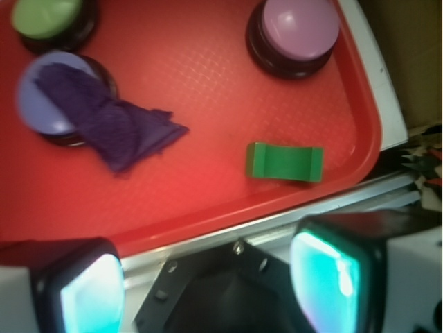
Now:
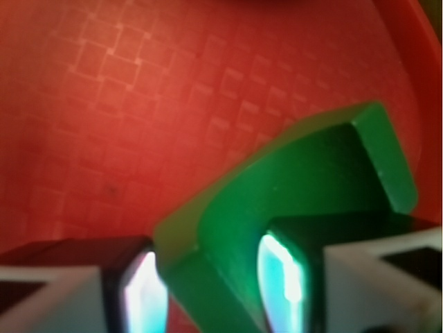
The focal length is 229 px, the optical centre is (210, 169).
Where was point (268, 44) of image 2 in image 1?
[289, 99]
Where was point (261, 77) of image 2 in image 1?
[284, 110]
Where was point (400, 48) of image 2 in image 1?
[350, 104]
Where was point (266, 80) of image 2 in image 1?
[286, 111]
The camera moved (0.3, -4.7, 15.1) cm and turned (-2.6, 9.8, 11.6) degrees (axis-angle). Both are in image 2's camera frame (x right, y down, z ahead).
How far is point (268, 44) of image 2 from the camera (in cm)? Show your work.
In image 1: (289, 99)
Lens distortion: small
Without the rotation = (289, 99) rotated by (2.6, -9.8, -11.6) degrees = (232, 80)
Disparity in x = 232 - 268 = -36 px
Pixels from centre = 232 - 210 = 22 px
Depth = (focal length · move right - pixels from centre · move ahead) / disparity = (229 · 0.3 - 22 · 15.1) / (-36) = (68.7 - 332.2) / (-36) = -263.5 / (-36) = 7.3 cm
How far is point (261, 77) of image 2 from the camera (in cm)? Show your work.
In image 1: (284, 110)
Lens distortion: small
Without the rotation = (284, 110) rotated by (2.6, -9.8, -11.6) degrees = (230, 92)
Disparity in x = 230 - 261 = -31 px
Pixels from centre = 230 - 210 = 20 px
Depth = (focal length · move right - pixels from centre · move ahead) / disparity = (229 · 0.3 - 20 · 15.1) / (-31) = (68.7 - 302) / (-31) = -233.3 / (-31) = 7.5 cm
